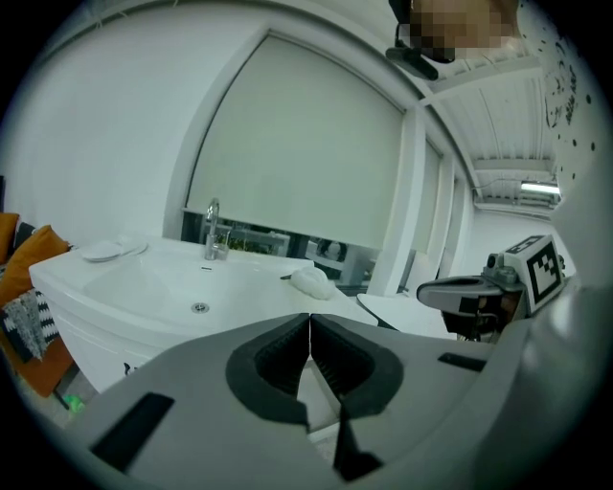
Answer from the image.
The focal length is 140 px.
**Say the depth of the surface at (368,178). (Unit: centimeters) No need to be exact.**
109cm.

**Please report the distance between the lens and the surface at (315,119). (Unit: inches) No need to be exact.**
33in.

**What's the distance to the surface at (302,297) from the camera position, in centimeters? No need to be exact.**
49cm.

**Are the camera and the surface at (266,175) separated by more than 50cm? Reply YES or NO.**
YES.

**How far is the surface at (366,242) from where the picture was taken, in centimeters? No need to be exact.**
121cm.

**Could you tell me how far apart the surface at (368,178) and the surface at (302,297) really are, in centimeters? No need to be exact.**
108cm.

